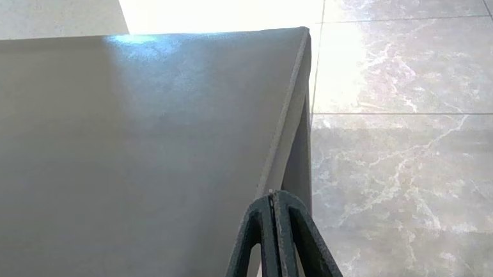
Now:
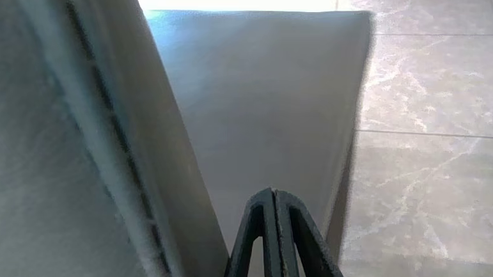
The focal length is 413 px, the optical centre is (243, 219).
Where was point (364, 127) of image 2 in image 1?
[355, 111]
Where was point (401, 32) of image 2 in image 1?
[388, 18]
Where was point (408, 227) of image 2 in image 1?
[402, 202]
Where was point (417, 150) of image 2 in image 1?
[408, 129]
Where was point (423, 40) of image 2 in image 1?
[411, 24]
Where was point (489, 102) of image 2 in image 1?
[476, 80]
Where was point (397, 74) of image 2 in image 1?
[386, 58]
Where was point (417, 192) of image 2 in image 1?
[409, 169]
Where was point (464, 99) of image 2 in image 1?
[452, 79]
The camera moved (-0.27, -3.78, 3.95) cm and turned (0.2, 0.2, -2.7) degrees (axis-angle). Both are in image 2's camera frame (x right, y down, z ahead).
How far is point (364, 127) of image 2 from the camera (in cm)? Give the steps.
Match in image 1: (355, 111)
Lens distortion: small
Without the rotation = (355, 111) rotated by (-0.2, -0.2, 2.7) degrees = (358, 118)
Shift in y = 118 − 127 = -9 px, too small to triangulate
Depth by eye ≈ 121.4 cm
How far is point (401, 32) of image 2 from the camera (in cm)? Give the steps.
Match in image 1: (388, 18)
Lens distortion: small
Without the rotation = (388, 18) rotated by (-0.2, -0.2, 2.7) degrees = (395, 27)
Shift in x = 395 − 401 = -6 px, too small to triangulate
Depth by eye ≈ 155.6 cm
